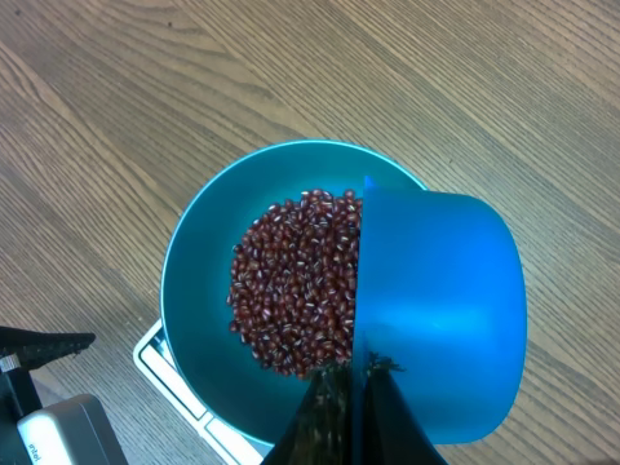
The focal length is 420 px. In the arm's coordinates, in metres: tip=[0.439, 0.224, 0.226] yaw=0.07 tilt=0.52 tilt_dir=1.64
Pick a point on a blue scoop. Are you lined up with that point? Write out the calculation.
Blue scoop: pixel (441, 291)
Going straight down, the gripper lands at: (367, 304)
Error right in the picture ≈ 0.017 m
Error up in the picture ≈ 0.021 m
Picture right, in the arm's axes = (cos(yaw), sin(yaw)) = (cos(0.07), sin(0.07)) = (0.998, 0.070)
Picture up, in the arm's axes = (-sin(yaw), cos(yaw)) = (-0.070, 0.998)
Move = error right × picture right + error up × picture up = 0.017 × (0.998, 0.070) + 0.021 × (-0.070, 0.998) = (0.015, 0.022) m
Goal = tip + move = (0.439, 0.224) + (0.015, 0.022) = (0.454, 0.246) m
Length of the move = √(0.015² + 0.022²) = 0.027 m
Lined up (within 0.02 m)? 0.027 ≥ 0.02, so no
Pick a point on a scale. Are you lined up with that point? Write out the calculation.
Scale: pixel (156, 357)
Going straight down, the gripper lands at: (367, 304)
Error right in the picture ≈ -0.156 m
Error up in the picture ≈ -0.039 m
Picture right, in the arm's axes = (cos(yaw), sin(yaw)) = (cos(0.07), sin(0.07)) = (0.998, 0.070)
Picture up, in the arm's axes = (-sin(yaw), cos(yaw)) = (-0.070, 0.998)
Move = error right × picture right + error up × picture up = -0.156 × (0.998, 0.070) + (-0.039) × (-0.070, 0.998) = (-0.153, -0.050) m
Goal = tip + move = (0.439, 0.224) + (-0.153, -0.050) = (0.286, 0.174) m
Length of the move = √((-0.153)² + (-0.050)²) = 0.161 m
Lined up (within 0.02 m)? 0.161 ≥ 0.02, so no
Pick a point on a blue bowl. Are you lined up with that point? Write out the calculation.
Blue bowl: pixel (252, 395)
Going straight down, the gripper lands at: (367, 304)
Error right in the picture ≈ -0.069 m
Error up in the picture ≈ -0.049 m
Picture right, in the arm's axes = (cos(yaw), sin(yaw)) = (cos(0.07), sin(0.07)) = (0.998, 0.070)
Picture up, in the arm's axes = (-sin(yaw), cos(yaw)) = (-0.070, 0.998)
Move = error right × picture right + error up × picture up = -0.069 × (0.998, 0.070) + (-0.049) × (-0.070, 0.998) = (-0.065, -0.054) m
Goal = tip + move = (0.439, 0.224) + (-0.065, -0.054) = (0.374, 0.170) m
Length of the move = √((-0.065)² + (-0.054)²) = 0.085 m
Lined up (within 0.02 m)? 0.085 ≥ 0.02, so no
